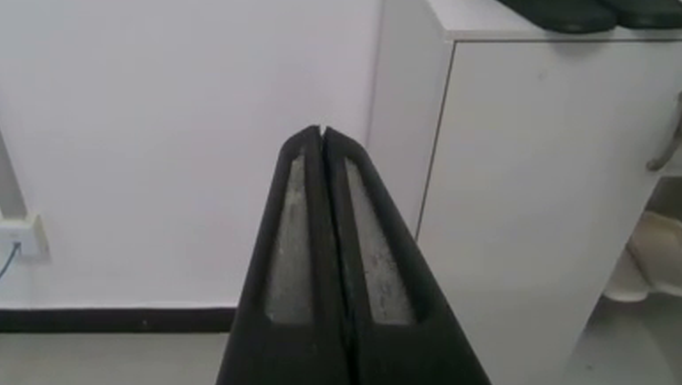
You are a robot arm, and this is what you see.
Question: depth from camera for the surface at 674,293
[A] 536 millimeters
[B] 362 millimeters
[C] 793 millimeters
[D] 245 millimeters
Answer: C

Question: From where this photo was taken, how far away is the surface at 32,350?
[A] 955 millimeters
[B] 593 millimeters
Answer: A

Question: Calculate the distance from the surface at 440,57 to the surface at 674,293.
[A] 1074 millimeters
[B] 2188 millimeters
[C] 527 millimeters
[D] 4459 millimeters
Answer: C

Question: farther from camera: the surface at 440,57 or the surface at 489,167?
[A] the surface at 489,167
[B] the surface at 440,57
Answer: A

